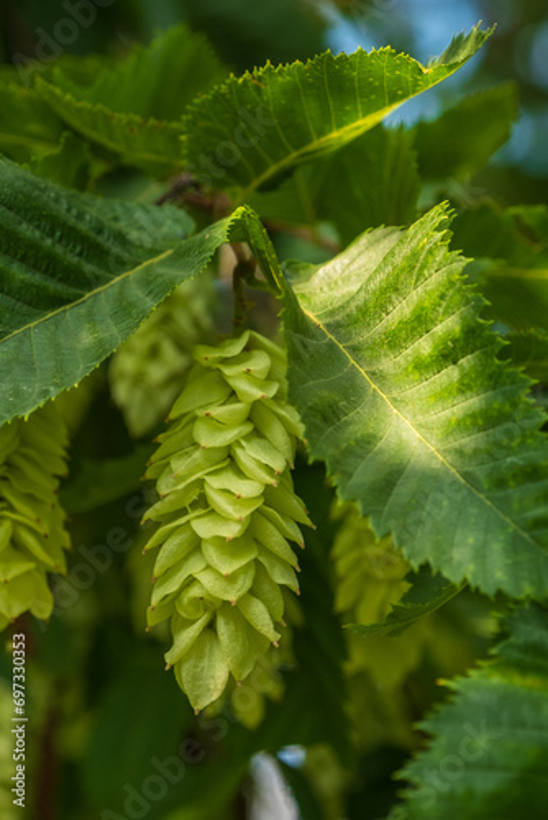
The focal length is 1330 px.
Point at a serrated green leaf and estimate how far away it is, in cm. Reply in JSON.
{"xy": [304, 112], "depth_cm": 20.1}
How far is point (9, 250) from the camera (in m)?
0.188
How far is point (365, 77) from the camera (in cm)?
19.3
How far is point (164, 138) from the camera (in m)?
0.232
